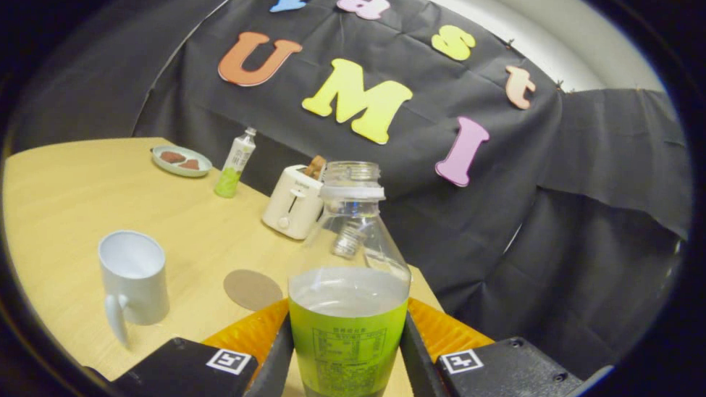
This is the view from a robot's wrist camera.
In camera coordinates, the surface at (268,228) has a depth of 551 mm.
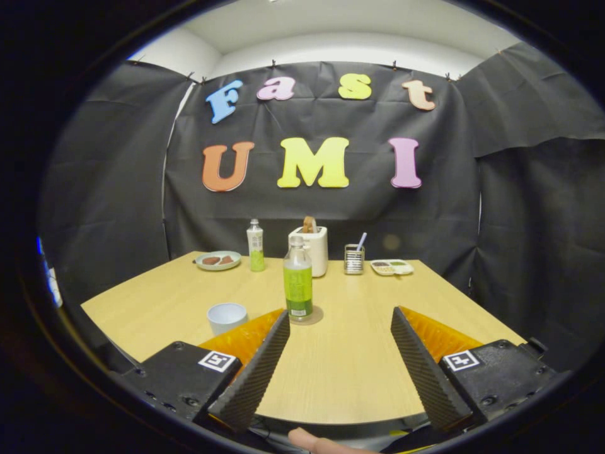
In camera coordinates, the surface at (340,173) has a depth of 929 mm.
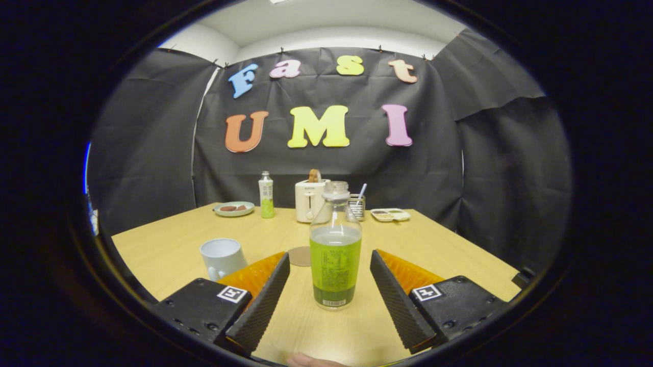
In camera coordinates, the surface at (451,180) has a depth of 801 mm.
